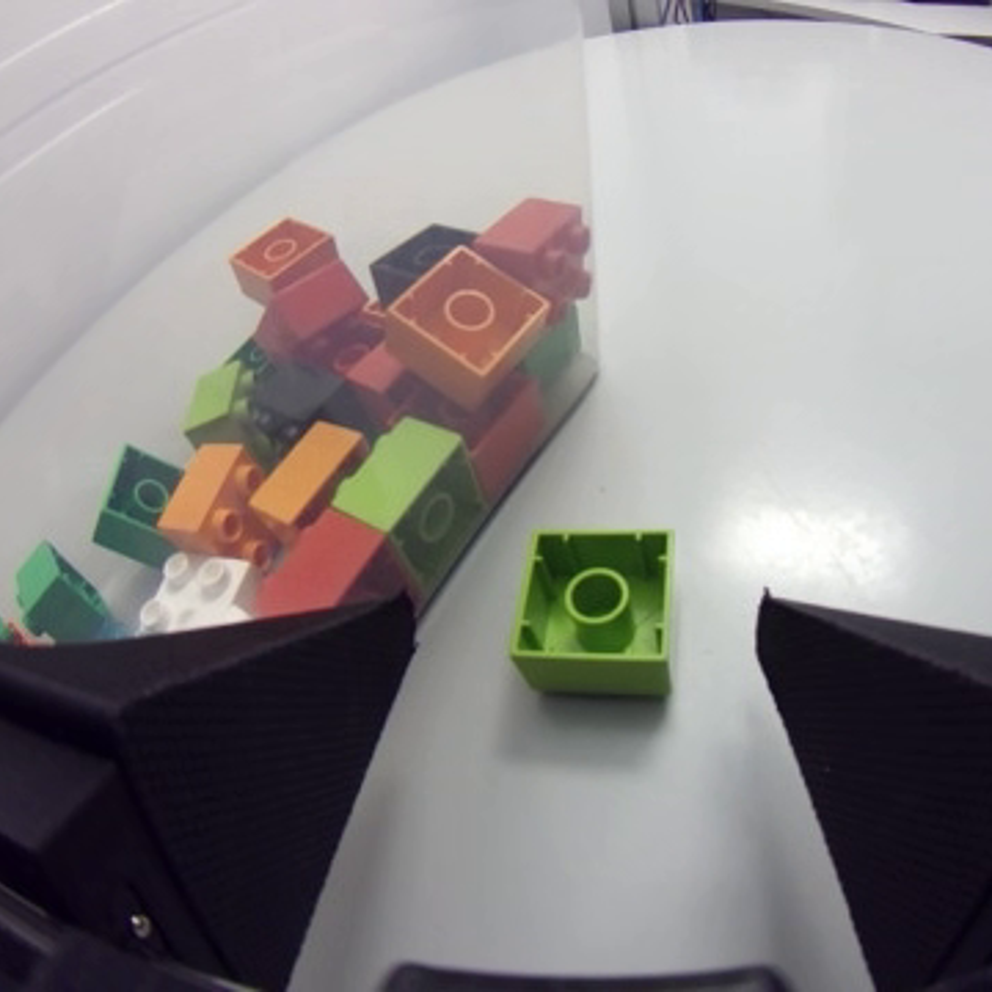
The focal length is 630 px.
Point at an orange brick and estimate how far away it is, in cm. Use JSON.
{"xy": [464, 321], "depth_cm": 13.6}
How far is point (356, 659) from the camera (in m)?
0.085
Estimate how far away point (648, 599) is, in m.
0.136
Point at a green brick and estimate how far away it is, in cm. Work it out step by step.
Position in the image: (593, 604)
Endpoints: (591, 533), (591, 693)
Size in pixels = 693 - 533 = 160 px
True size ≈ 3.5 cm
Depth = focal length × true size / size in pixels = 630 × 3.5 / 160 = 13.8 cm
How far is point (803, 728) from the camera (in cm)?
8.6
